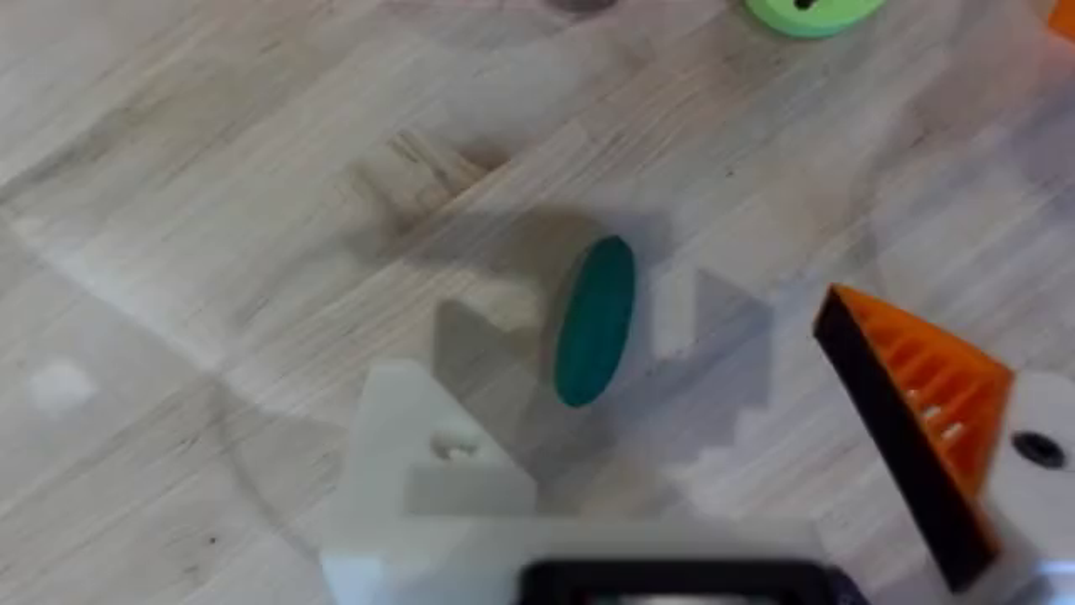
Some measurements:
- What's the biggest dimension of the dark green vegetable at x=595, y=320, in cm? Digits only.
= 9.2
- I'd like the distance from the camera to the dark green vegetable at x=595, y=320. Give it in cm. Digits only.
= 31.0
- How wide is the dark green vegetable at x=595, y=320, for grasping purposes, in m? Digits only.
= 0.038
